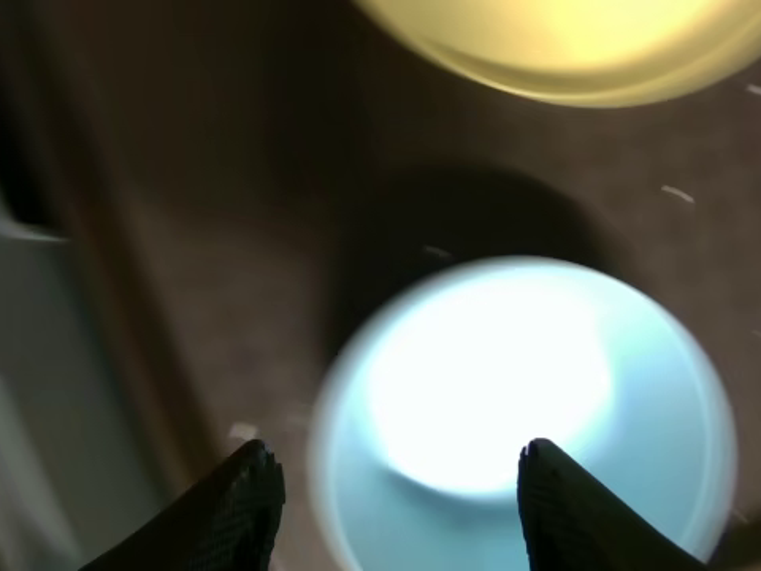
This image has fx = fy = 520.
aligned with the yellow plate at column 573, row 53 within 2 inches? nope
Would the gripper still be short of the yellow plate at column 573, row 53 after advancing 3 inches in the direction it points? yep
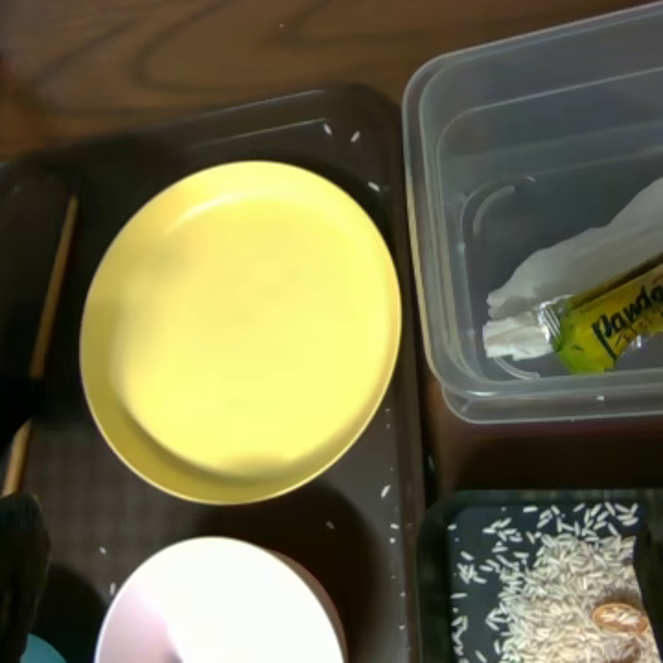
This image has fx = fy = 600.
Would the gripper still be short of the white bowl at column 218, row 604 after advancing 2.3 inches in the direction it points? yep
